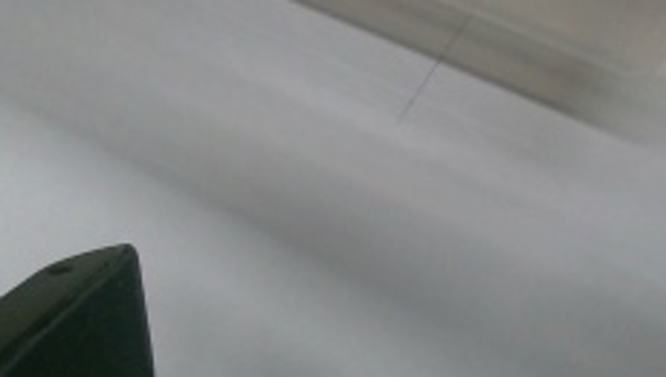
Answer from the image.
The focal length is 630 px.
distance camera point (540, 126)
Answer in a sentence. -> Point (540, 126) has a depth from the camera of 15.5cm.
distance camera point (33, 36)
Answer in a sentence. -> Point (33, 36) has a depth from the camera of 17.6cm.
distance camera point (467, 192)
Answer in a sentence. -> Point (467, 192) has a depth from the camera of 14.4cm.
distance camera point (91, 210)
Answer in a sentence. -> Point (91, 210) has a depth from the camera of 14.2cm.
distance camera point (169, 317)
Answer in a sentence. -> Point (169, 317) has a depth from the camera of 12.6cm.
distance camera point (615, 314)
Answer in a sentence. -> Point (615, 314) has a depth from the camera of 12.4cm.
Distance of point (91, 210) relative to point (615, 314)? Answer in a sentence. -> Point (615, 314) and point (91, 210) sit about 11.4cm from each other.
